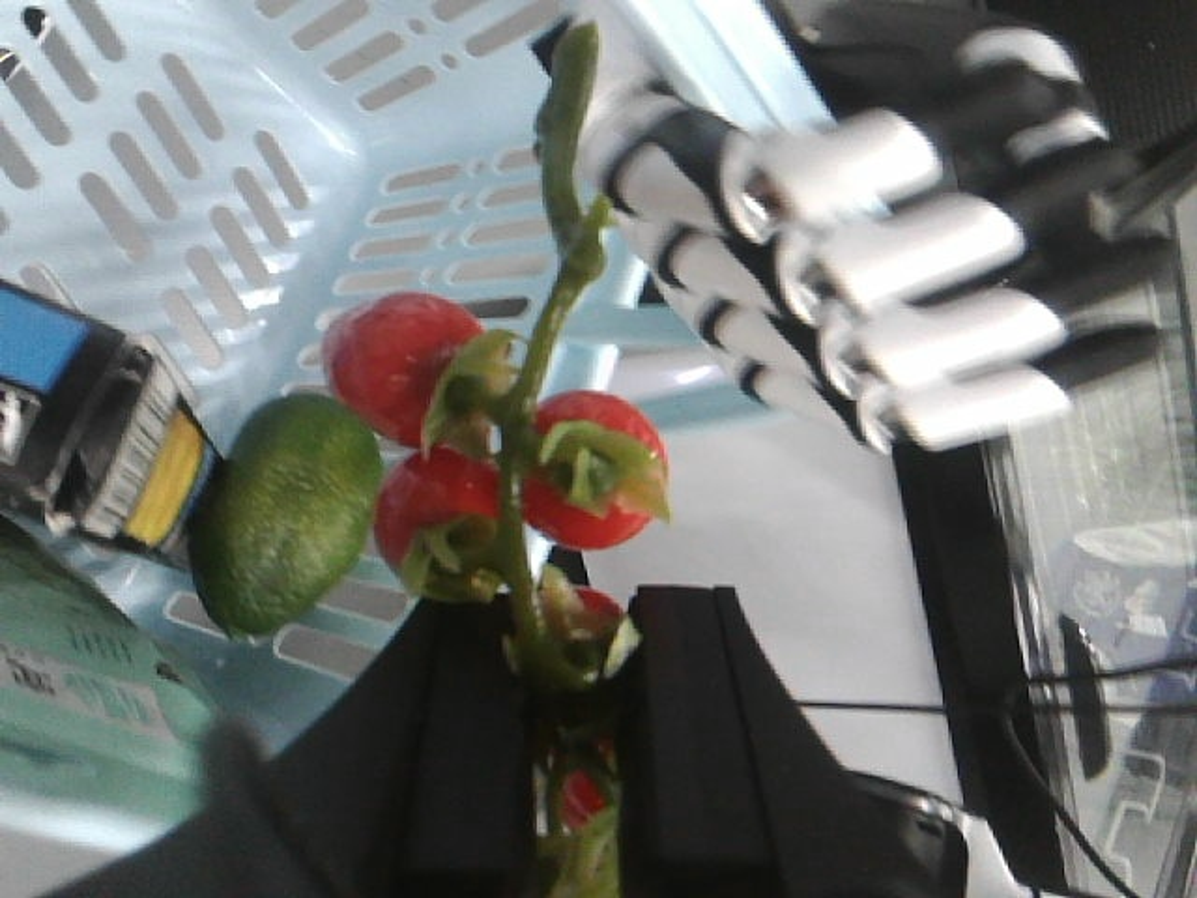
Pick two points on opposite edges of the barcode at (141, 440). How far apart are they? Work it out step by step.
Real size ~ 4.6 cm
Opposite edges: (97, 536), (171, 376)
Size in pixels = sqrt((171 - 97)**2 + (536 - 376)**2) = 176 px
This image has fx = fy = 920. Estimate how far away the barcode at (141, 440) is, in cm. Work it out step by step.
Depth = focal length * real size / size in pixels = 920 * 4.6 / 176 = 24.0 cm
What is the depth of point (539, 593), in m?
0.107
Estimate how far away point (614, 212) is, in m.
0.240
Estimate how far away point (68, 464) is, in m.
0.237
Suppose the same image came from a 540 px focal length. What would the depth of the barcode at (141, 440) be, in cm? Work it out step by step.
Depth = focal length * real size / size in pixels = 540 * 4.6 / 176 = 14.1 cm
